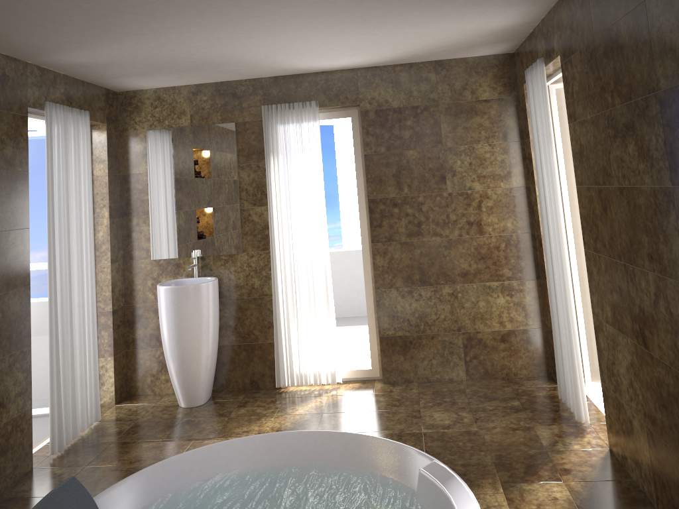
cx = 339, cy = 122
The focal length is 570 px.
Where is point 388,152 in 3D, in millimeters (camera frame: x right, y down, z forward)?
(393, 242, 4622)

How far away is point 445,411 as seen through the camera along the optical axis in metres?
3.81

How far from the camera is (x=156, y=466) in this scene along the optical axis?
9.49 ft

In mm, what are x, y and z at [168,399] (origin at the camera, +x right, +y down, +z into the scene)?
(-1332, 2159, 4471)

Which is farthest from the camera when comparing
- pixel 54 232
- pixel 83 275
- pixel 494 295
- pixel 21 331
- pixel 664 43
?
pixel 494 295

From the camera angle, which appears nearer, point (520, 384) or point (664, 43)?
point (664, 43)

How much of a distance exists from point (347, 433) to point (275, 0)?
2.34m

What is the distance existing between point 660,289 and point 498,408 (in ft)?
6.35

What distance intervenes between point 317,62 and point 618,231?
247cm

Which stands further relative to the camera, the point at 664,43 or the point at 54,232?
the point at 54,232

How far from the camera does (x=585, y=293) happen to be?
161 inches

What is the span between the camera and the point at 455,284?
14.6 feet

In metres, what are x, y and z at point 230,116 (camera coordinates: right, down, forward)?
(-0.91, -0.05, 4.79)

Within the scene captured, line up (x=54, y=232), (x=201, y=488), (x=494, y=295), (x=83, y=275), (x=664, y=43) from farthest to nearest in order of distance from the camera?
1. (x=494, y=295)
2. (x=83, y=275)
3. (x=54, y=232)
4. (x=201, y=488)
5. (x=664, y=43)

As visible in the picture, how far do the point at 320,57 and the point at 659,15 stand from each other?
2519 millimetres

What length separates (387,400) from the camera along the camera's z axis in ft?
13.4

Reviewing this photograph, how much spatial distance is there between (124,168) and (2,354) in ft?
6.01

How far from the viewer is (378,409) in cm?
394

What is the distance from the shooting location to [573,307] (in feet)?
11.5

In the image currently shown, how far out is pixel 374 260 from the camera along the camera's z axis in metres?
4.54

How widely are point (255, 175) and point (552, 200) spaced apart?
2.30 meters

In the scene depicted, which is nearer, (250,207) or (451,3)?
(451,3)

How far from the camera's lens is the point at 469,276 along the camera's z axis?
4451 millimetres
